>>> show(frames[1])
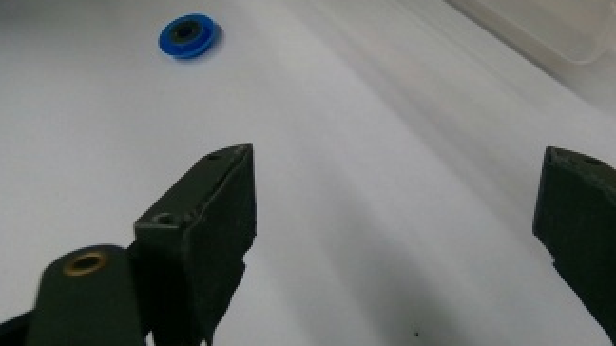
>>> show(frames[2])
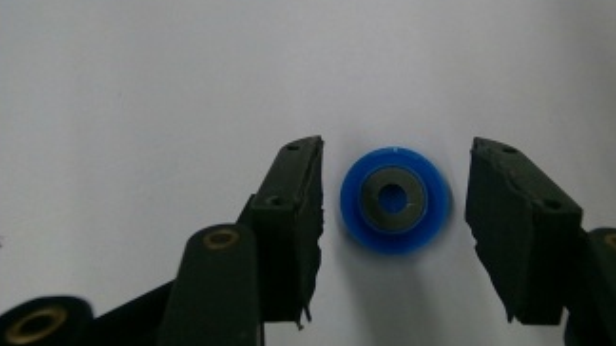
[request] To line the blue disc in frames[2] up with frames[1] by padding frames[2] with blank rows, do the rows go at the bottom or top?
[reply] bottom
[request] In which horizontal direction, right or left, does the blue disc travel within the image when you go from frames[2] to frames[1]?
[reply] left
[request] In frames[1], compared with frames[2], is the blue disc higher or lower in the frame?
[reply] higher
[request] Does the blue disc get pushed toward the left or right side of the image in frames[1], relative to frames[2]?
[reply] left
